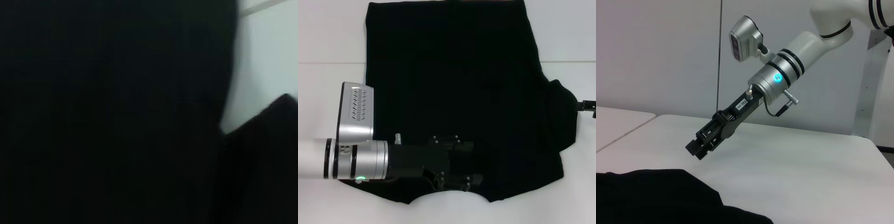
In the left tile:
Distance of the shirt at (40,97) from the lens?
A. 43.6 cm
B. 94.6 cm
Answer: A. 43.6 cm
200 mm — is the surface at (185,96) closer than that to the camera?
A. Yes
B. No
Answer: B. No
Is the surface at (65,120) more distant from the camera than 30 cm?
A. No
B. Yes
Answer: B. Yes
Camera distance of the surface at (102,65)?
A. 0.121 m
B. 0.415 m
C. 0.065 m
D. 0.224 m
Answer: B. 0.415 m
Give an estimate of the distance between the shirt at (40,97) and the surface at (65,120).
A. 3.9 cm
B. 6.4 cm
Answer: A. 3.9 cm
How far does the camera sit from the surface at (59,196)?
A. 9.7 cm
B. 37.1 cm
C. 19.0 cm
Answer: B. 37.1 cm
